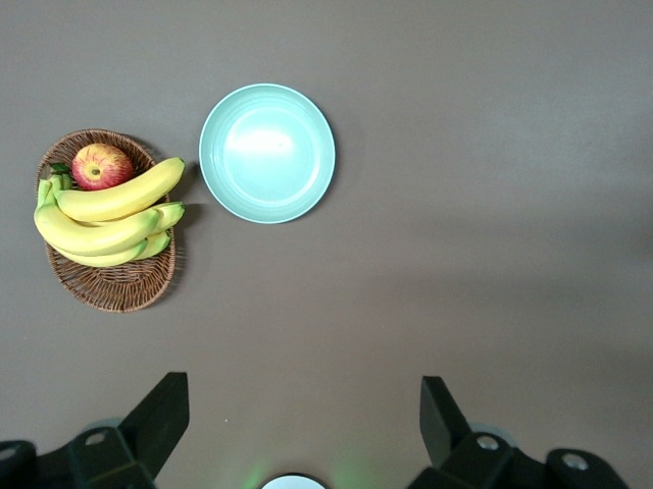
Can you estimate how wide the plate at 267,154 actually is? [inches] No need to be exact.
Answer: 8 inches or so.
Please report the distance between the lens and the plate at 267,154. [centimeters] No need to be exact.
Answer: Estimated at 59 centimeters.
